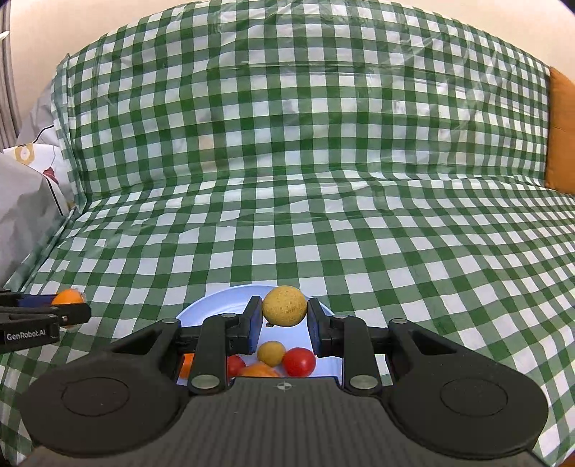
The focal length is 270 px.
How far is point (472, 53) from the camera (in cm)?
43.9
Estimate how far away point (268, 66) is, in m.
0.475
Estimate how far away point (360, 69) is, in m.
0.479
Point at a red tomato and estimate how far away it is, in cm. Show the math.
Position in the image: (299, 361)
Edges: (281, 362), (316, 362)
Size in the image = 316 - 281 = 35 px
Actual size ~ 3.2 cm
Distance = focal length * actual size / size in the image = 270 * 3.2 / 35 = 24.7 cm
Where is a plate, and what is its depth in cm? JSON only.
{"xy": [201, 309], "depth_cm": 29.5}
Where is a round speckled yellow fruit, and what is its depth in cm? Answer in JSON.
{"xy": [284, 305], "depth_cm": 12.9}
